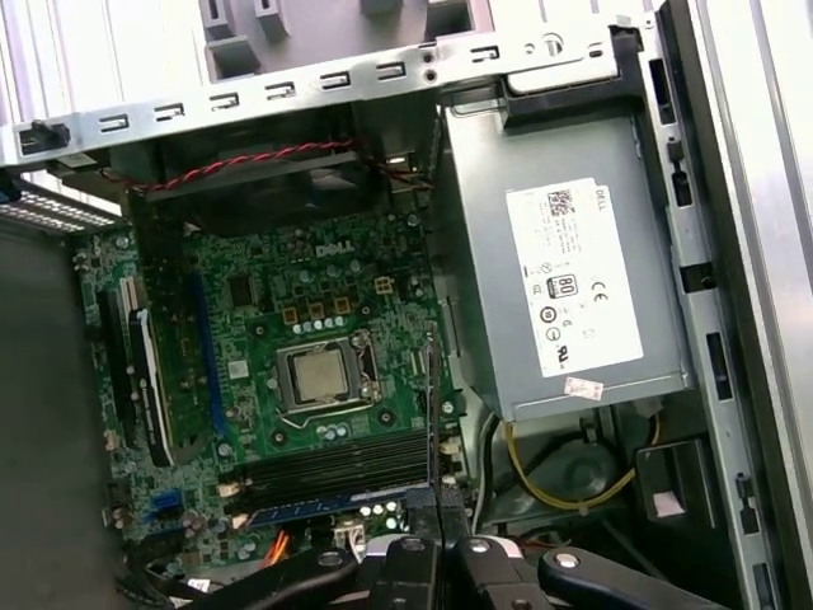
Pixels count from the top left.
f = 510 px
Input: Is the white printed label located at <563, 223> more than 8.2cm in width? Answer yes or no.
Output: no
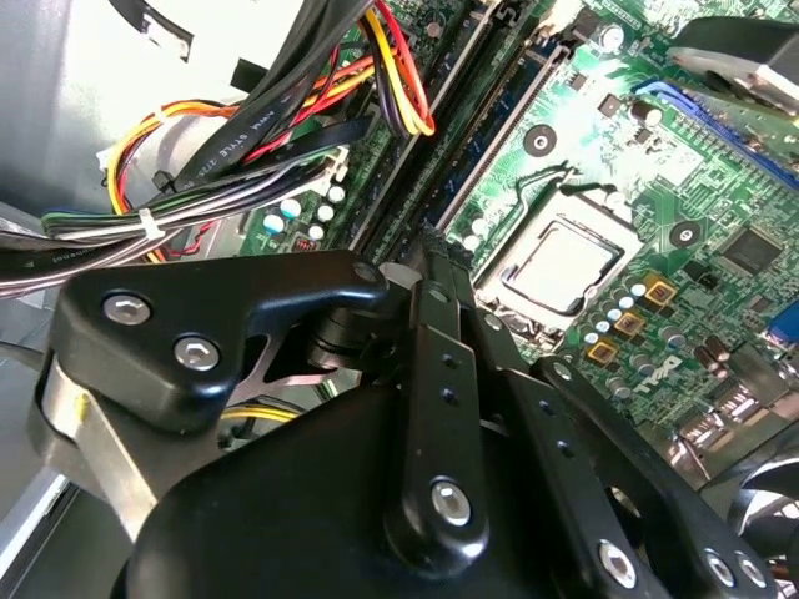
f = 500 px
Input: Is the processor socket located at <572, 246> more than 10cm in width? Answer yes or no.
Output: no
